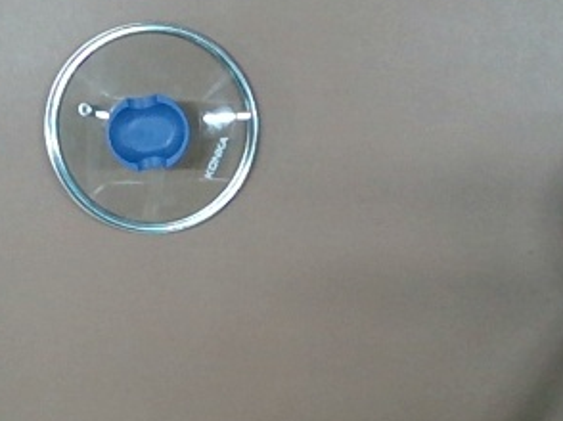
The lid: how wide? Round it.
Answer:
0.17 m
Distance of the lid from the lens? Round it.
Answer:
0.56 m
